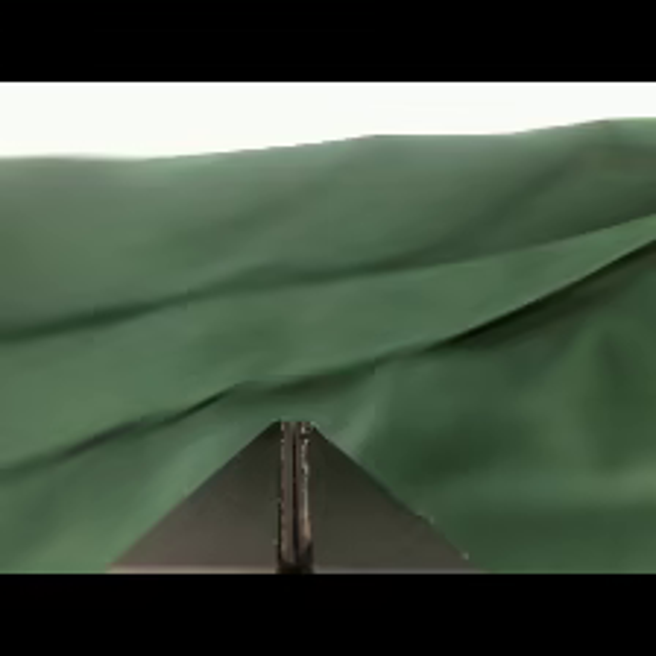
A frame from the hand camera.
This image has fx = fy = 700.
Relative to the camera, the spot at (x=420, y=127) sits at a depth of 27.3 centimeters.
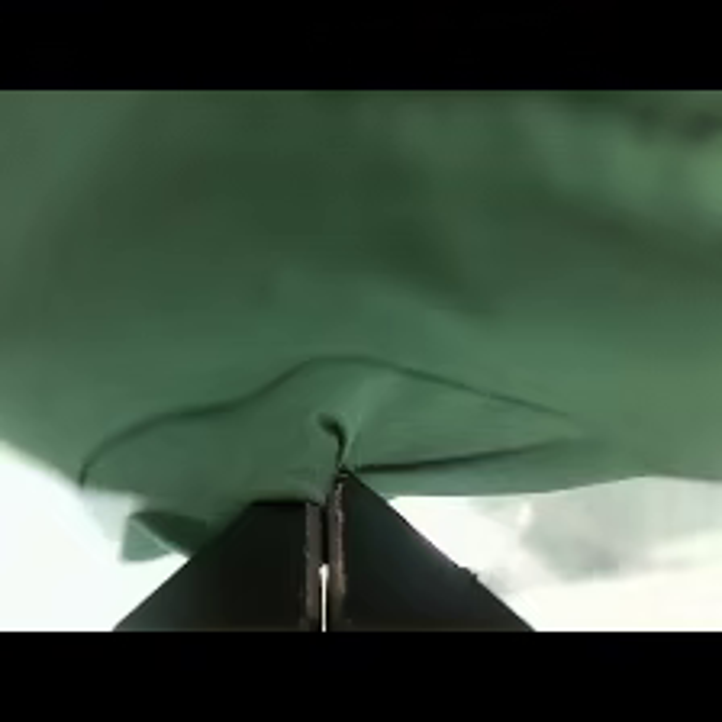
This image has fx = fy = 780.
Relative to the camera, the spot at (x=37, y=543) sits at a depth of 27.0 centimeters.
